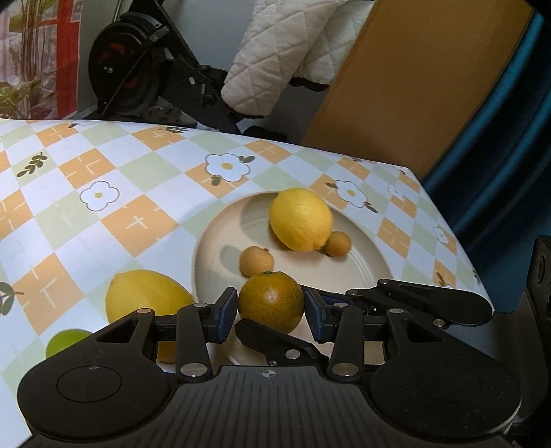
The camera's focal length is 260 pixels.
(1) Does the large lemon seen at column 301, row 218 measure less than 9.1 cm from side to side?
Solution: Yep.
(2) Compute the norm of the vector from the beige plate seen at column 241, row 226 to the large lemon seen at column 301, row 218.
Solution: 5.8 cm.
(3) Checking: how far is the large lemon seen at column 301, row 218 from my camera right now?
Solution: 21.6 cm.
